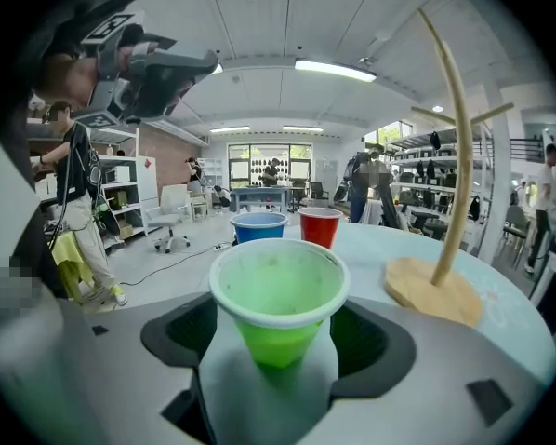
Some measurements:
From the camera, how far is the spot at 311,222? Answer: around 21.1 centimetres
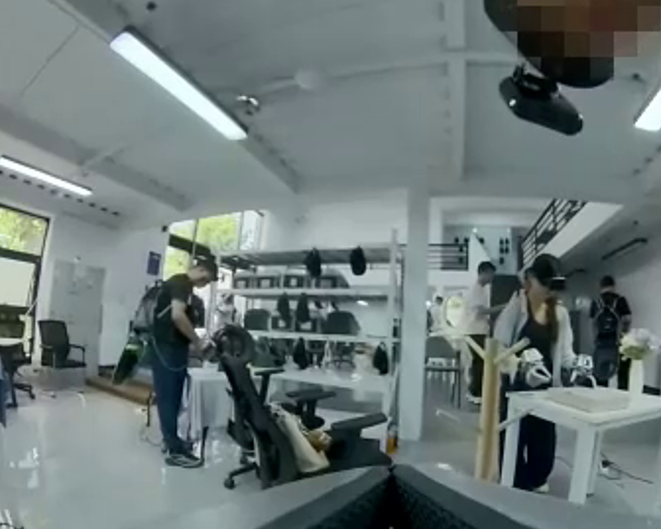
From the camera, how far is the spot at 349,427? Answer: around 108.8 centimetres
